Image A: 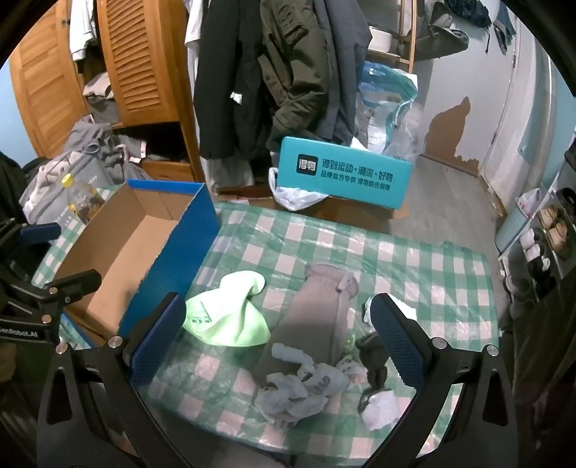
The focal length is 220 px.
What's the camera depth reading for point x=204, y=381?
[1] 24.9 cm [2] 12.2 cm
[1] 24.9 cm
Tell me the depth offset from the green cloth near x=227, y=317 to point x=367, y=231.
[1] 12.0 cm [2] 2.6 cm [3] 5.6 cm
[1] 12.0 cm
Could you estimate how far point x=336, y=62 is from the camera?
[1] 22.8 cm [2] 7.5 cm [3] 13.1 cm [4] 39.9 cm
[4] 39.9 cm
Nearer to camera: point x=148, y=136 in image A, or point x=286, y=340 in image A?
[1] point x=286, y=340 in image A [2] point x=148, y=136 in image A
[1] point x=286, y=340 in image A
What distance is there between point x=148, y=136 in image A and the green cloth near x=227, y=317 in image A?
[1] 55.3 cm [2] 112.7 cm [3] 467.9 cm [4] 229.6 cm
[2] 112.7 cm
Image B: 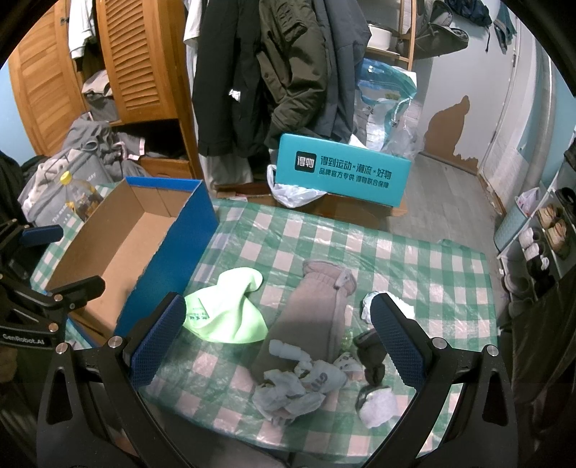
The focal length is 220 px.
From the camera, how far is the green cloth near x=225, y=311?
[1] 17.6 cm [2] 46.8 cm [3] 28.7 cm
[3] 28.7 cm
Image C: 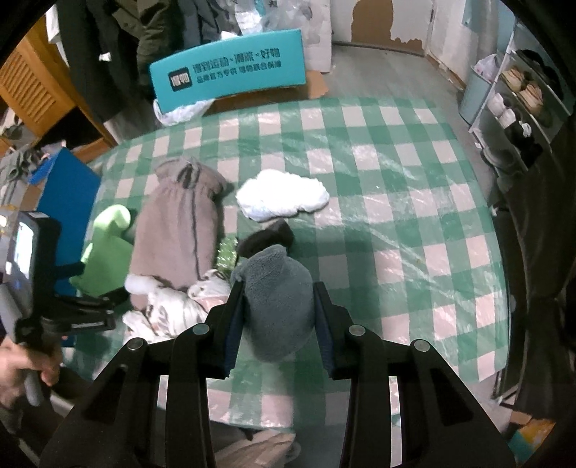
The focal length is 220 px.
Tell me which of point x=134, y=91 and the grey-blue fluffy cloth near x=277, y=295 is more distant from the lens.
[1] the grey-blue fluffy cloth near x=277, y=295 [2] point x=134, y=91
[2] point x=134, y=91
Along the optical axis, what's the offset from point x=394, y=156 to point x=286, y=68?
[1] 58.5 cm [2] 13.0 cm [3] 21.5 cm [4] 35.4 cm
[2] 13.0 cm
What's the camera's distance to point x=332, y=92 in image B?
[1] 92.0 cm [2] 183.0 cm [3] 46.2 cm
[3] 46.2 cm
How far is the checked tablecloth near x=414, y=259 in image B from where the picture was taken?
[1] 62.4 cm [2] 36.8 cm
[2] 36.8 cm
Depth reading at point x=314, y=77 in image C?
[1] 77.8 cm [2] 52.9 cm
[2] 52.9 cm
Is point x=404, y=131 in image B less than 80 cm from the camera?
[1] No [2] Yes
[2] Yes
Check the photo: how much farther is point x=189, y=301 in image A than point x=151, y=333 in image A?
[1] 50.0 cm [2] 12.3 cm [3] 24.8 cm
[3] 24.8 cm
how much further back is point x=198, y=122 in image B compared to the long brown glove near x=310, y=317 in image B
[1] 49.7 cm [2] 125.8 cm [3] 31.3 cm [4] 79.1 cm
[3] 31.3 cm
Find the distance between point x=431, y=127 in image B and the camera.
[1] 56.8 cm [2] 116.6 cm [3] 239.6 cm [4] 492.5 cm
[2] 116.6 cm
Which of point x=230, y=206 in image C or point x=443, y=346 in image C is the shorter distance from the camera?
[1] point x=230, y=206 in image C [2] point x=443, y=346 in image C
[2] point x=443, y=346 in image C
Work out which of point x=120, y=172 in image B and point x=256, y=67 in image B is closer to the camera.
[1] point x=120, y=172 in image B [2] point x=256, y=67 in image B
[2] point x=256, y=67 in image B
